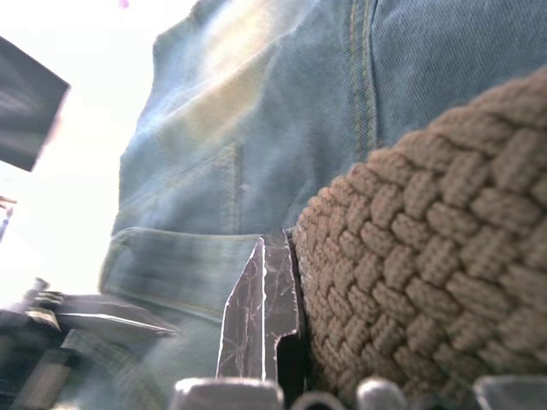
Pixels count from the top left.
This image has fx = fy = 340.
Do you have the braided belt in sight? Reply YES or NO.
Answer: YES
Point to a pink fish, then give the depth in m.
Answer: I can't answer that: there isn't a pink fish in the photo.
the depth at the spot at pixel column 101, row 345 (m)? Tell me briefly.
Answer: Roughly 0.167 meters from the viewpoint.
